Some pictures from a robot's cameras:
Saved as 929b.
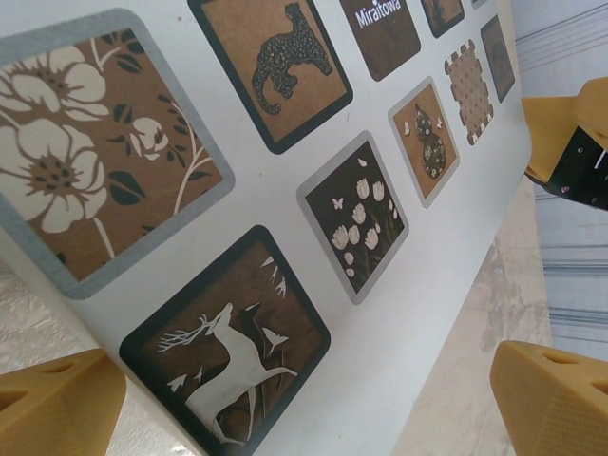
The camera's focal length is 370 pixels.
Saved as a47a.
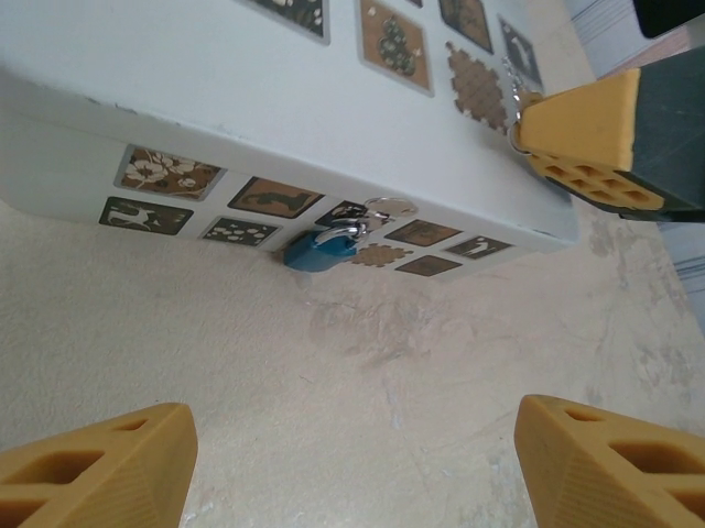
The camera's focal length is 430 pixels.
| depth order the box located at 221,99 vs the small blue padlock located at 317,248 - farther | small blue padlock |
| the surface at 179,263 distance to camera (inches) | 7 |
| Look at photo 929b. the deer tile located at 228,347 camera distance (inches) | 3 |
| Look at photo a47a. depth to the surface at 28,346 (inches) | 6 |
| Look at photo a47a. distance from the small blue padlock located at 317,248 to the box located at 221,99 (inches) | 3 |
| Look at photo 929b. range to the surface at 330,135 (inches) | 4 |
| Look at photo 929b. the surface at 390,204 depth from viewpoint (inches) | 5 |
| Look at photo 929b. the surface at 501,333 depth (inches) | 15 |
